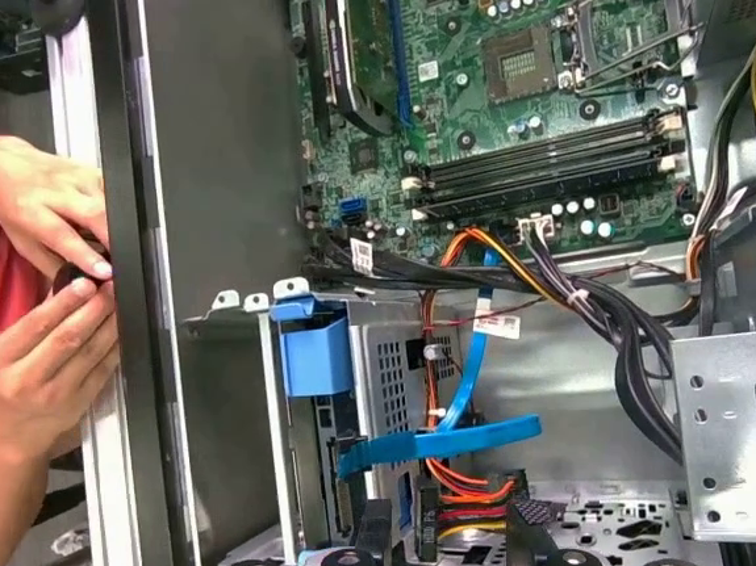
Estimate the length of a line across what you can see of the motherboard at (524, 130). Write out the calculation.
True size ≈ 24.8 cm
Opposite edges: (303, 130), (684, 130)
Size in the image = 684 - 303 = 381 px
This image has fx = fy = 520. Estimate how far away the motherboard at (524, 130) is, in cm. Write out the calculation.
Distance from the camera = focal length * true size / size in the image = 520 * 24.8 / 381 = 33.8 cm
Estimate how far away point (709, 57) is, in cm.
28.1
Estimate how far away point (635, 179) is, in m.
0.293
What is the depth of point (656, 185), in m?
0.290
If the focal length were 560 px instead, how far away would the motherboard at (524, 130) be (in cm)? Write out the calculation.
Distance from the camera = focal length * true size / size in the image = 560 * 24.8 / 381 = 36.5 cm
